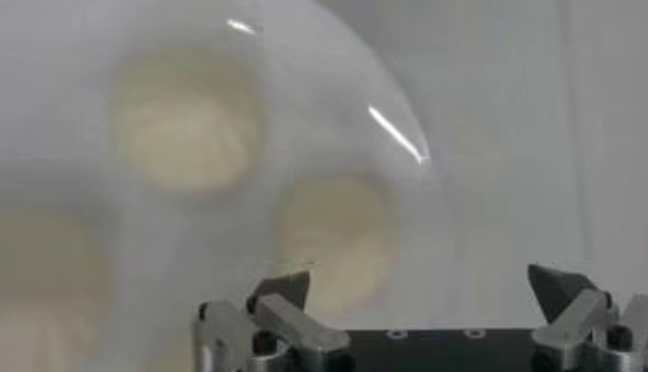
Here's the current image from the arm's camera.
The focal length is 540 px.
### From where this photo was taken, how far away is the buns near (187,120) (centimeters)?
31.1 cm.

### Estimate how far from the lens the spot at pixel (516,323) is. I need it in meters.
Depth: 0.402 m.

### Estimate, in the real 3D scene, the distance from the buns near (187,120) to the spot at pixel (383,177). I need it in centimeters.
About 12.8 cm.

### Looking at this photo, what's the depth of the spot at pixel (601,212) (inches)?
Maybe 17.7 in.

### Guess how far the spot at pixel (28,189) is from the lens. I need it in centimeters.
It's about 27.8 cm away.

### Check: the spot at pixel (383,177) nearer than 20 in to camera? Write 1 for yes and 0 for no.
1

